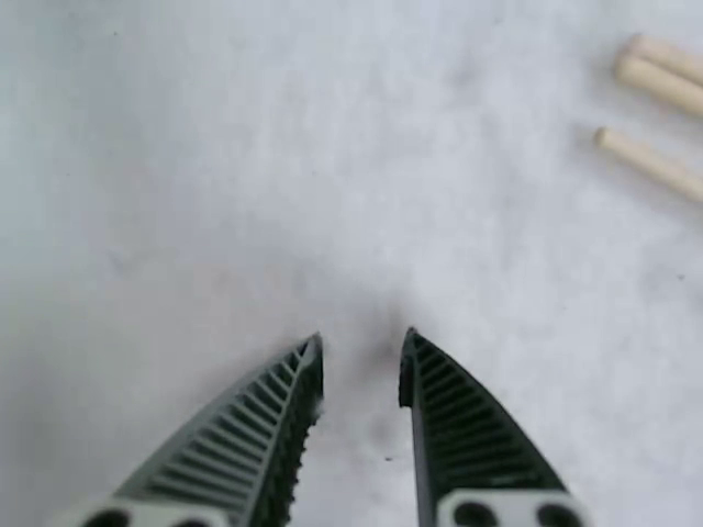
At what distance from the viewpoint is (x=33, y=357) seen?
0.15 meters

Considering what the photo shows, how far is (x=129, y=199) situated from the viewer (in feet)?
0.45

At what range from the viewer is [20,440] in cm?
14.9

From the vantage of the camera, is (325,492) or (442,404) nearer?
(442,404)

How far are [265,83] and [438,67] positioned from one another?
4.4 cm

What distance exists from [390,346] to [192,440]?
5.8 cm

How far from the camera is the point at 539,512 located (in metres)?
0.07

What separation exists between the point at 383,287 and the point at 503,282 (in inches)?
1.19

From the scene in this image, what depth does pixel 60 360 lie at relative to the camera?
14.5 centimetres

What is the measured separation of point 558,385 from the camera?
124mm

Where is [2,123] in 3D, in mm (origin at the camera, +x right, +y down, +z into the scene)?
(-99, -40, 141)

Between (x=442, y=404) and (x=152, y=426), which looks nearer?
(x=442, y=404)

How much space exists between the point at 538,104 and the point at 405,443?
9.2 cm

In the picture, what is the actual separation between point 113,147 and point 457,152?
93 mm

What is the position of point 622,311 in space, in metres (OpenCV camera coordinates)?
(0.066, 0.011, 0.121)

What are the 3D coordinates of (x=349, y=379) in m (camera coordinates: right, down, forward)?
(0.000, 0.031, 0.132)

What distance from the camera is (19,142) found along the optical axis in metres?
0.14

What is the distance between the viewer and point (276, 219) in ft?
0.43

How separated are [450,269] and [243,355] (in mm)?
61

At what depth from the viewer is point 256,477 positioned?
3.22 inches
